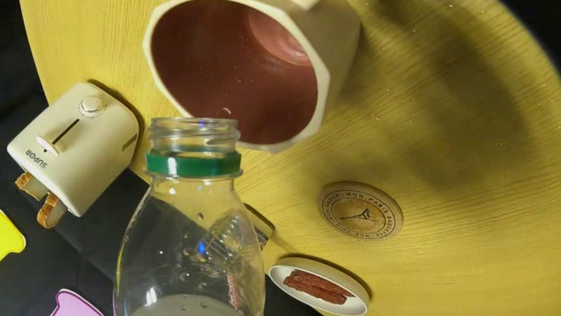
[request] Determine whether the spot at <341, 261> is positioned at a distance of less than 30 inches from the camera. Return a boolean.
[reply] true
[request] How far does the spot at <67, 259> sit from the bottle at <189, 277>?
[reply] around 23.9 inches
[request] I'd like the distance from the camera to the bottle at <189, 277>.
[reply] around 3.0 inches
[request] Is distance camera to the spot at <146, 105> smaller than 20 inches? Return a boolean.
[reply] true
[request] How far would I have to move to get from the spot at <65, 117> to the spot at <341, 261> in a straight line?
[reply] around 18.3 inches
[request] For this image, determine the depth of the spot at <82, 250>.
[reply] around 18.4 inches
